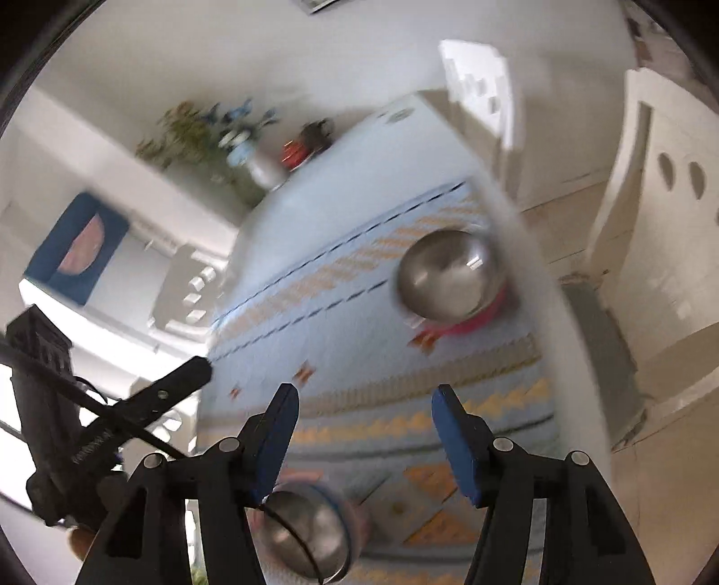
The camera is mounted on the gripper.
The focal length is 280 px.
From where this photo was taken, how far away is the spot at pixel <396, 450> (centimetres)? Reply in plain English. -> From where the picture was taken, the spot at pixel <396, 450> is about 27.9 centimetres away.
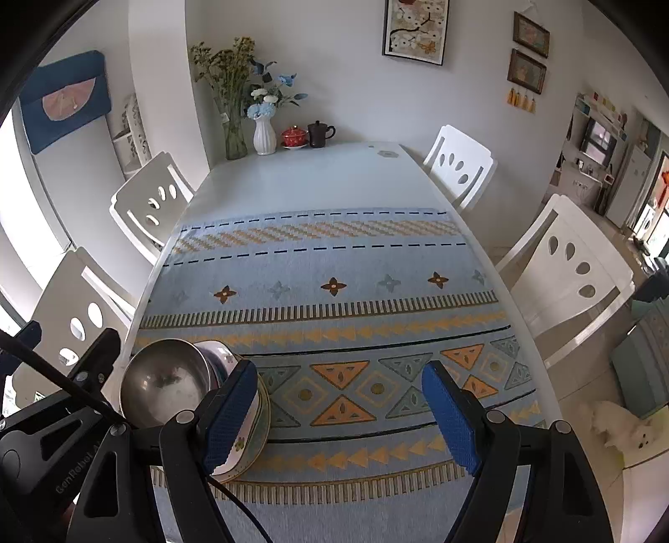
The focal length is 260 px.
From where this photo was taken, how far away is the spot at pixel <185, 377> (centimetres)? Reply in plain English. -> From where the picture was taken, the spot at pixel <185, 377> is about 23.7 centimetres away.
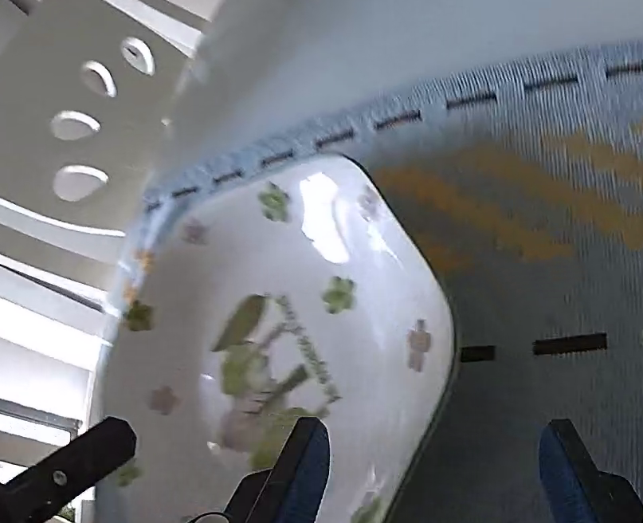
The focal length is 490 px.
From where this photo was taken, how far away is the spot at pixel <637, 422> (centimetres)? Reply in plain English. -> From where the picture was taken, the spot at pixel <637, 422> is about 12.7 centimetres away.
